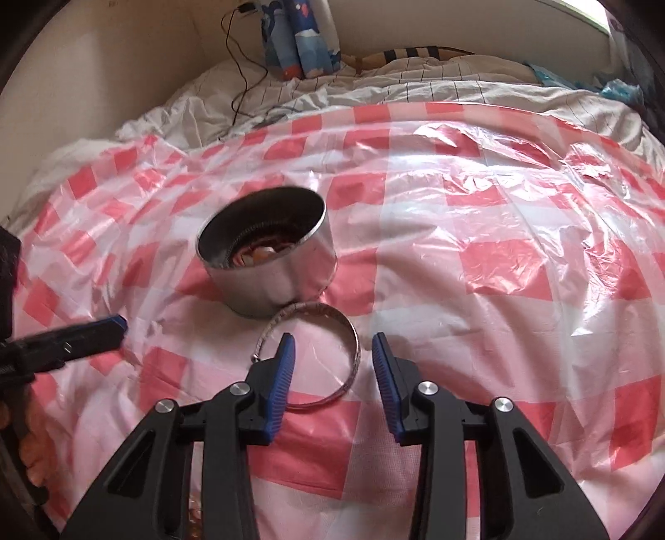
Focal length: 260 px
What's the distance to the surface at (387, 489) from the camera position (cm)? 8.5 cm
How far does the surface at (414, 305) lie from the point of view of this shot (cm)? 13.8 cm
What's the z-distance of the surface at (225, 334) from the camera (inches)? 6.3 in
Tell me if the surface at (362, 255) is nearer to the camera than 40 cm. yes
